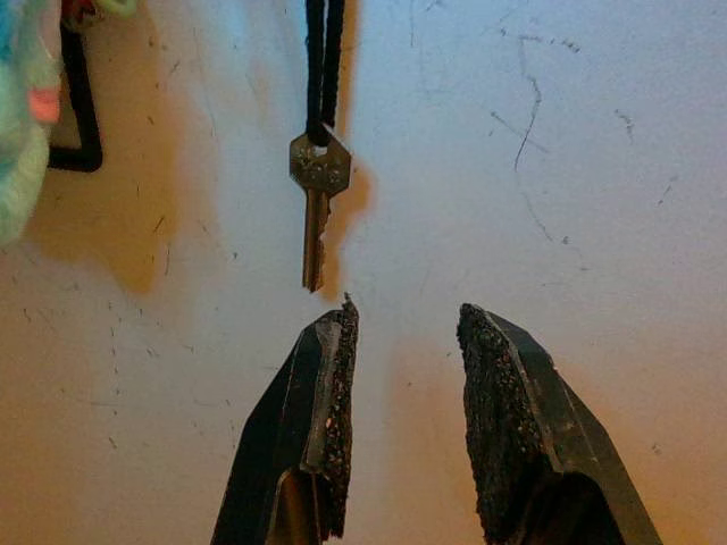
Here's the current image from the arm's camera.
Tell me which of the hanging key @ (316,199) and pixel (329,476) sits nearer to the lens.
pixel (329,476)
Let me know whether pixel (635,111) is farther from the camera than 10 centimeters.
yes
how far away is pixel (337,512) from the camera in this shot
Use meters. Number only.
0.073
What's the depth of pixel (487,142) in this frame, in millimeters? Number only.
134
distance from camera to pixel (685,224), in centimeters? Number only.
13.2
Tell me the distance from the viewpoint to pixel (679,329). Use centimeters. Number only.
14.2
